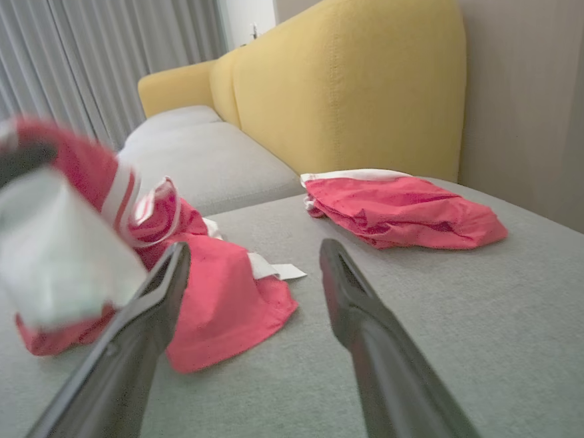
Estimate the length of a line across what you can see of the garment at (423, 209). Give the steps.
True size ≈ 20.1 cm
Edge pixels: (307, 209), (490, 209)
Size in pixels = 490 − 307 = 183 px
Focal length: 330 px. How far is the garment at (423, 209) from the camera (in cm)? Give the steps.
Depth = focal length × true size ÷ size in pixels = 330 × 20.1 ÷ 183 = 36.2 cm
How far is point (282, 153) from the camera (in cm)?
93.8
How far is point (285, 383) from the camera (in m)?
0.228
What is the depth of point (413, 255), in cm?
32.9
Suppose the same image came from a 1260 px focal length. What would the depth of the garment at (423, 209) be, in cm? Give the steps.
Depth = focal length × true size ÷ size in pixels = 1260 × 20.1 ÷ 183 = 138.4 cm
